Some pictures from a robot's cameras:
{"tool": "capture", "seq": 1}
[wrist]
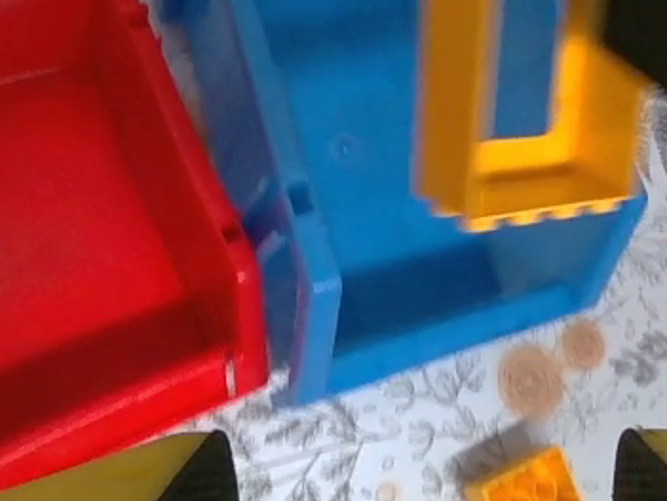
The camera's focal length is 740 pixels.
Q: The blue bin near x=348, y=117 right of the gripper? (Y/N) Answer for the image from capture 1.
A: N
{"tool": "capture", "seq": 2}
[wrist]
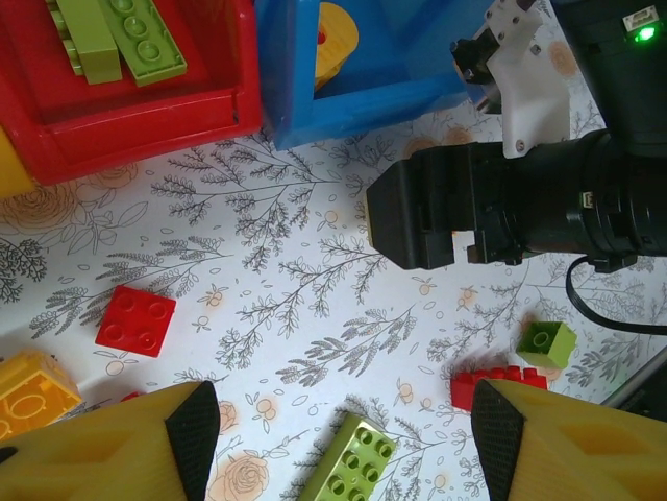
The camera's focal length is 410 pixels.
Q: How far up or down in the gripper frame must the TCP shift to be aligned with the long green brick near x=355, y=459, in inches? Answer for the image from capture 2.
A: down by 5.9
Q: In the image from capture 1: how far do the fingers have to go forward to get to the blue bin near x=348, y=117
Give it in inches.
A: 11.7
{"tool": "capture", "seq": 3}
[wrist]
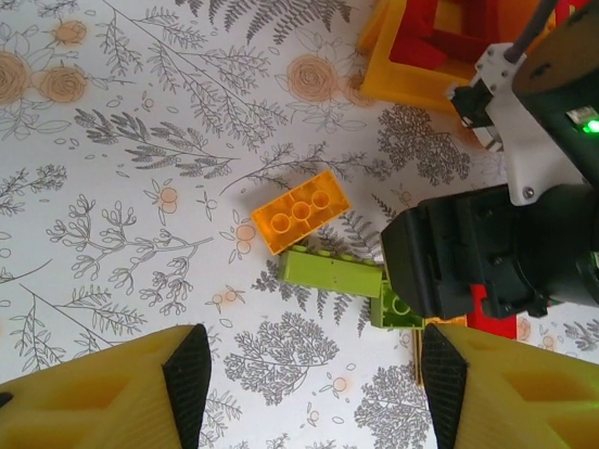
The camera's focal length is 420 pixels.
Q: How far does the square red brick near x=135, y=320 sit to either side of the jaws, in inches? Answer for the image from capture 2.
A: left by 4.2
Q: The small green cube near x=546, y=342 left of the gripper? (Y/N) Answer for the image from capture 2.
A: N
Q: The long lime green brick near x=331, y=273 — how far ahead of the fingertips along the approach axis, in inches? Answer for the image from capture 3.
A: 5.9
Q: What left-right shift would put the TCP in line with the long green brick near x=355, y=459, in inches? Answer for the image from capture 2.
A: right by 0.3
